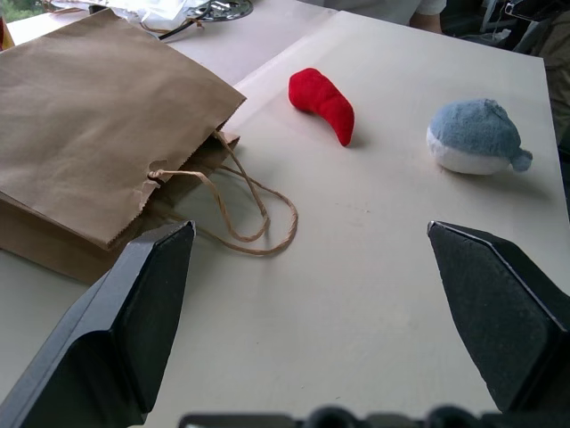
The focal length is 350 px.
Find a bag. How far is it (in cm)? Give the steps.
Location: (98, 116)
Edges: (15, 46), (159, 216)
Span in the image = √((159 − 15)² + (216 − 46)²) = 223 px
True span ≈ 16.6 cm
Distance = focal length × true span / span in the image = 350 × 16.6 / 223 = 26.1 cm
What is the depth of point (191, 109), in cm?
29.5
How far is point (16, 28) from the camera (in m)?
0.510
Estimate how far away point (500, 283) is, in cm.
7.3
